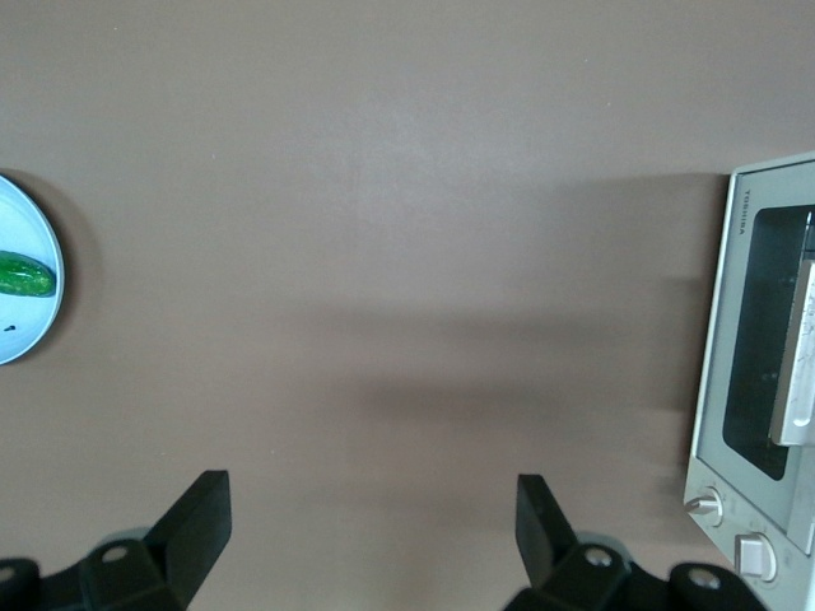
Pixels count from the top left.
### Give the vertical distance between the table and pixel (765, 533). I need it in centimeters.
Its height is 15.3 cm.

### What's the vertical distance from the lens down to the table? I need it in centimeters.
It's 53.3 cm up.

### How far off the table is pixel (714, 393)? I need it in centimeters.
It's 4.0 cm up.

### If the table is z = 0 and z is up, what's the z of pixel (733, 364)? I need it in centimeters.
It's 5.5 cm up.

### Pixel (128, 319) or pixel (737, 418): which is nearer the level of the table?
It's pixel (128, 319).

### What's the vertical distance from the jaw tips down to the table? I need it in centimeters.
The tips are 38.9 cm up.

